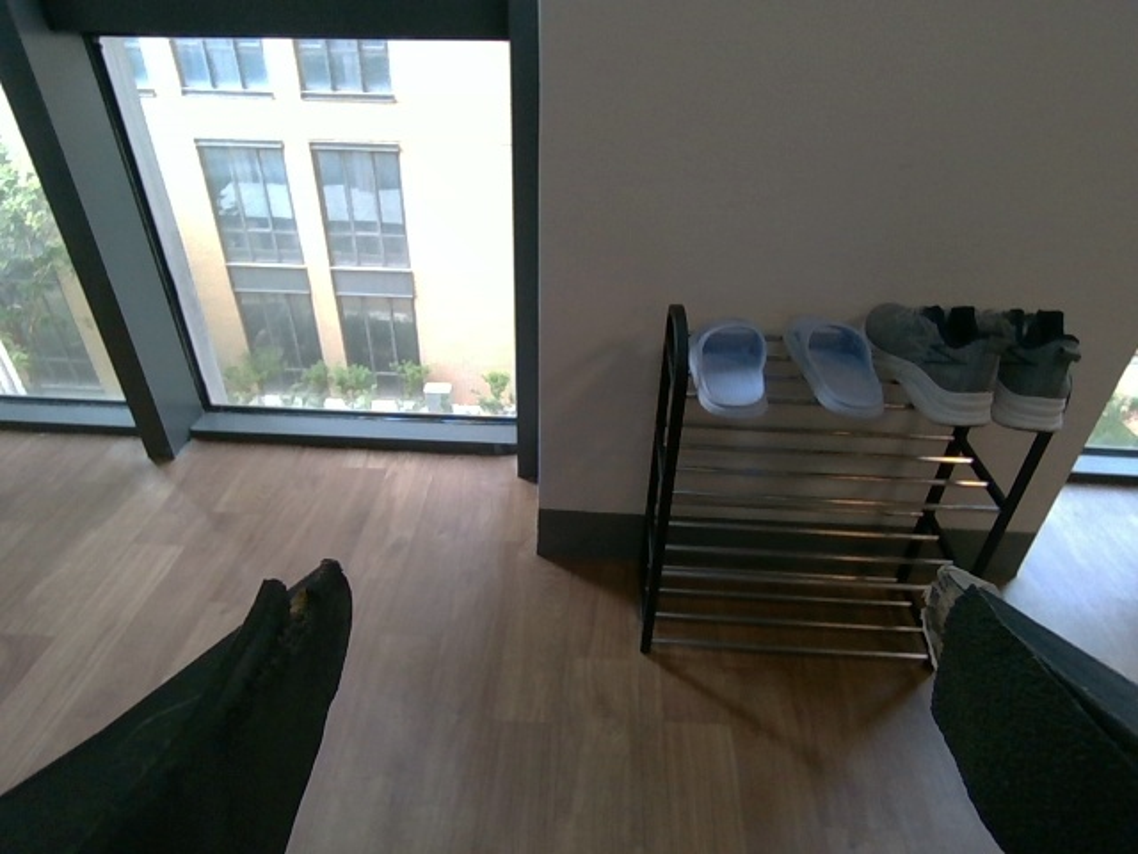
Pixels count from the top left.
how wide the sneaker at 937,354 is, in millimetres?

143 mm

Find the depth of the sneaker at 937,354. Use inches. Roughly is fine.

33 in

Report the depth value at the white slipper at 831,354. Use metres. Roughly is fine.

0.91 m

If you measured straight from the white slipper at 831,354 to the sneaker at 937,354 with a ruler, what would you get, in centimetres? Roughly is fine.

13 cm

